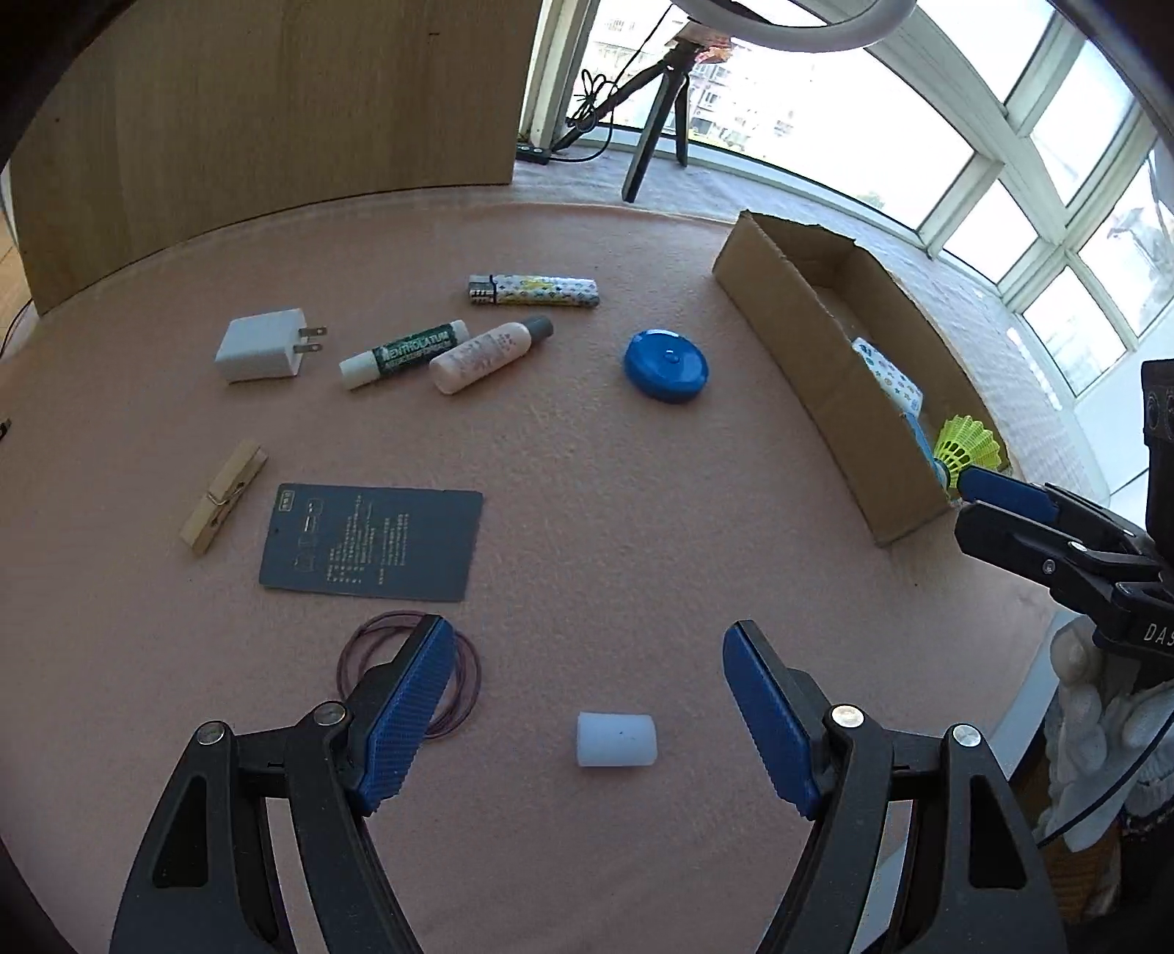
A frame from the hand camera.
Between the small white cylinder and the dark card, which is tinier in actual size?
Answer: the small white cylinder
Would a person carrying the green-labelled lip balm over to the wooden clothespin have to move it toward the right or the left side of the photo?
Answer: left
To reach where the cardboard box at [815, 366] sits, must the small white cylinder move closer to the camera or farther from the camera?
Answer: farther
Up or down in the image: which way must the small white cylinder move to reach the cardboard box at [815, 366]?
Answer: up
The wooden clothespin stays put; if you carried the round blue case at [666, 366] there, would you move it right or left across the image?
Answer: left
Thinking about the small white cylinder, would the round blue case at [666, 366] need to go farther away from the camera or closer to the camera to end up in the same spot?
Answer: closer
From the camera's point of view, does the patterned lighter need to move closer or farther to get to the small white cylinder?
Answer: closer
